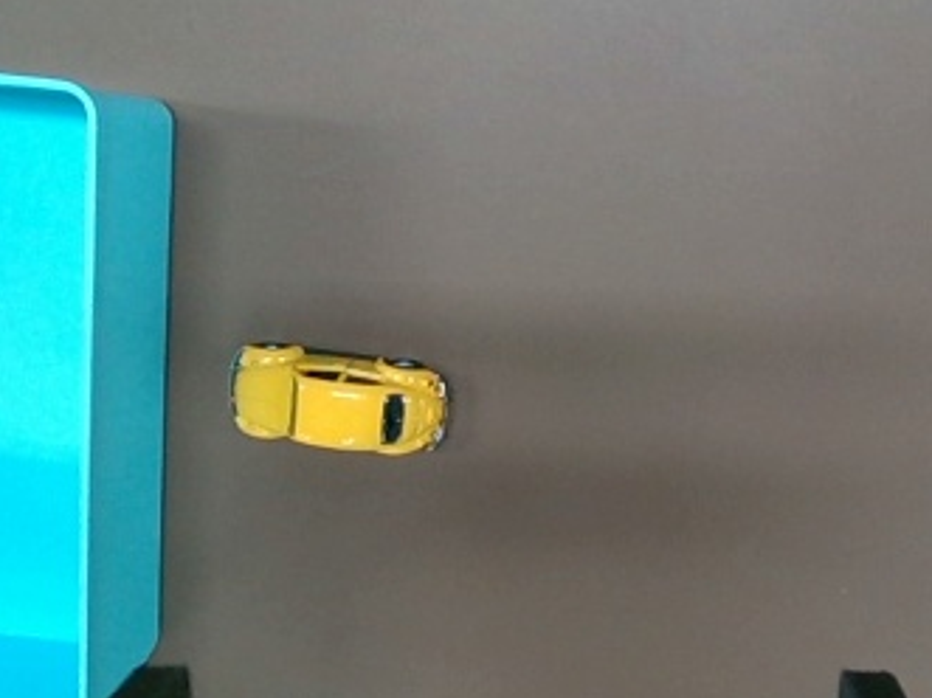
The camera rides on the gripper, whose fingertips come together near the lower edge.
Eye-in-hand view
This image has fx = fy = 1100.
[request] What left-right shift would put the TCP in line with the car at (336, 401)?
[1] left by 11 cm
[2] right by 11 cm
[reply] [1] left by 11 cm
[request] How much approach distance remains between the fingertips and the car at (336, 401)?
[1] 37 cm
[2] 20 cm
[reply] [1] 37 cm
